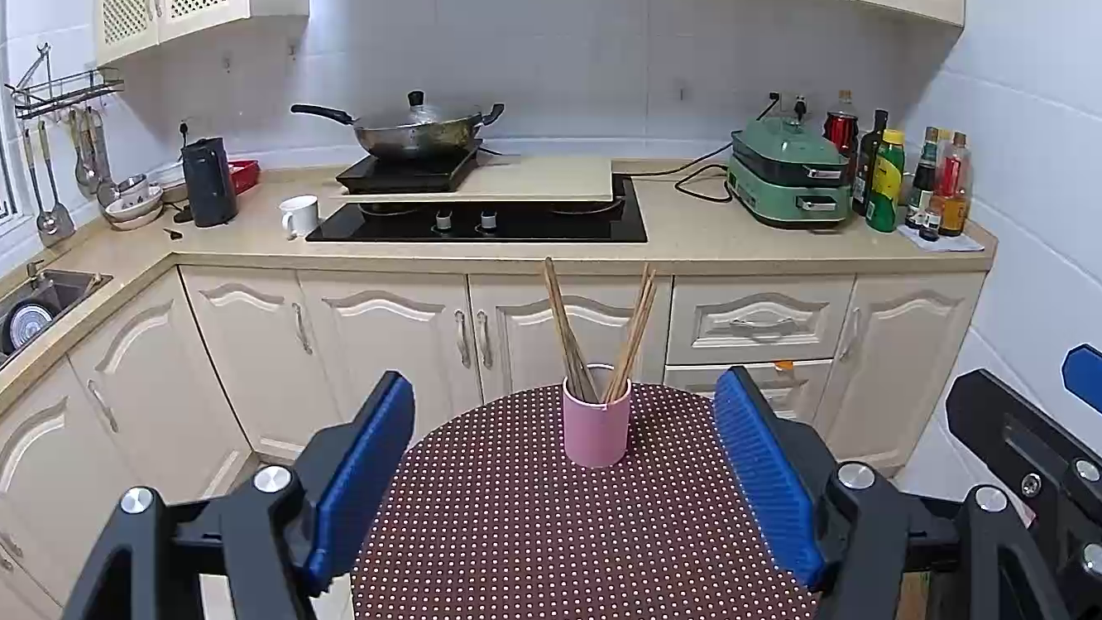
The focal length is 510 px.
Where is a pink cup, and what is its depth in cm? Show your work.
Location: (598, 422)
Edge pixels: (563, 424), (629, 424)
Size in pixels = 629 - 563 = 66 px
True size ≈ 7.9 cm
Depth = focal length × true size / size in pixels = 510 × 7.9 / 66 = 61.0 cm
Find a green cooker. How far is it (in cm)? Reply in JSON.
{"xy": [794, 176], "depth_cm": 102.3}
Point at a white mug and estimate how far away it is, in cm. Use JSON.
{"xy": [302, 213], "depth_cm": 107.1}
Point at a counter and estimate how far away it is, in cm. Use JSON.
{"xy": [727, 247], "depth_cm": 99.7}
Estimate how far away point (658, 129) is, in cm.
143.7
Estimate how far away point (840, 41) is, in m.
1.27
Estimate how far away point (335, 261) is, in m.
1.00
